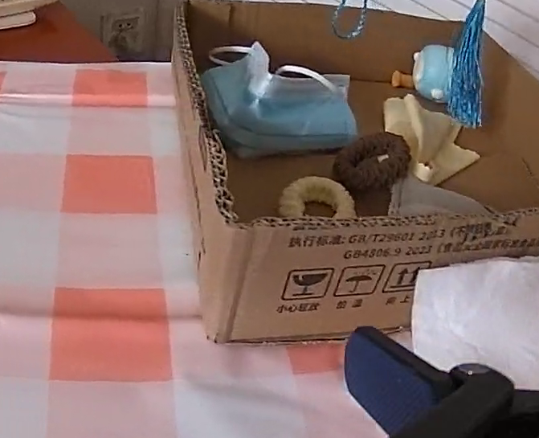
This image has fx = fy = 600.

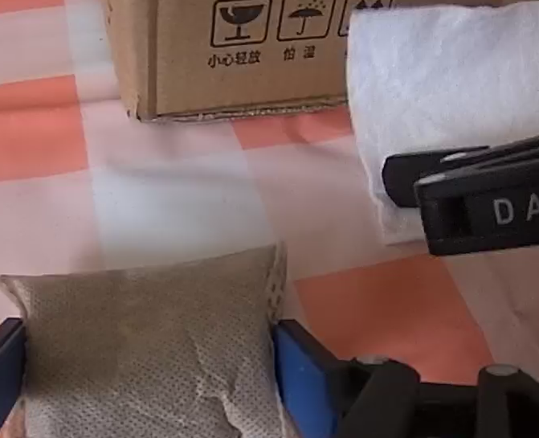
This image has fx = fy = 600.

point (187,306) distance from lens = 5.8in
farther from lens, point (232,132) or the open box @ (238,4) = Point (232,132)
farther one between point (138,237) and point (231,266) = Point (138,237)
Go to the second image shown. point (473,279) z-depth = 7.8in
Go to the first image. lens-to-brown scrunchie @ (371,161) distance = 13.7in
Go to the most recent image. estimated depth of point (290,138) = 8.9in
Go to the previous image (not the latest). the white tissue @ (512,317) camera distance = 10.9in
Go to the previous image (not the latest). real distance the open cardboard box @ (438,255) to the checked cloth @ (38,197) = 8.7in
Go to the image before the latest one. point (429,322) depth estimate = 10.8in
